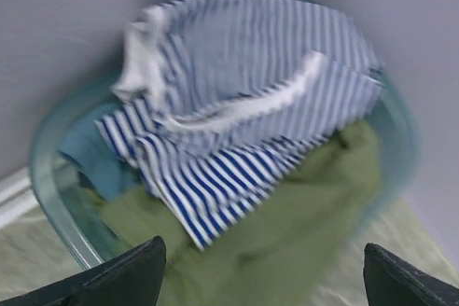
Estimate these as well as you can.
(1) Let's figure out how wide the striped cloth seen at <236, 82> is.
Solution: about 23.9 cm
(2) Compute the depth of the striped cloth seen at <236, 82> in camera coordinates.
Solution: about 33.7 cm
